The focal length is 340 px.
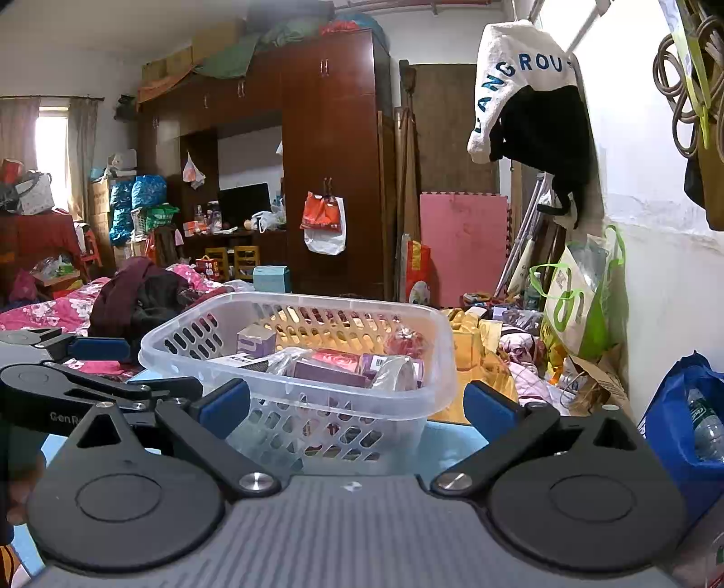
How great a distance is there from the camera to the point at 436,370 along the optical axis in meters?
0.257

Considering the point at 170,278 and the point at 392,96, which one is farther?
the point at 392,96

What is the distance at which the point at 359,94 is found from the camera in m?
2.104

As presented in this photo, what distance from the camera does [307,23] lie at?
6.581ft

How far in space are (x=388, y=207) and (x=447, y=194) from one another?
526mm

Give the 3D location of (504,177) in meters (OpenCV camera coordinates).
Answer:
(1.208, -1.038, 2.480)

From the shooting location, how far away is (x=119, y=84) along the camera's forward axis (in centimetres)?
257.1

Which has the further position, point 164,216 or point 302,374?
point 164,216

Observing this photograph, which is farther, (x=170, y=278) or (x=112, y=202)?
(x=112, y=202)

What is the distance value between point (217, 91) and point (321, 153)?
1256 millimetres

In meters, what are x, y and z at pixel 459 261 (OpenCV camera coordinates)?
(0.821, -0.334, 2.654)

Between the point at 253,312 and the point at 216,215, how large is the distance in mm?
2975

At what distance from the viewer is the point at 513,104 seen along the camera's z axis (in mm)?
912

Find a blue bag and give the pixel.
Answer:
(683,434)

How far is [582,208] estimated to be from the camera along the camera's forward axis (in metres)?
1.060

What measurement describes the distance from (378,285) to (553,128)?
1.725m

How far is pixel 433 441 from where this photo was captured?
1.111ft

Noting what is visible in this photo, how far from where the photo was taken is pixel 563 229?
1255mm
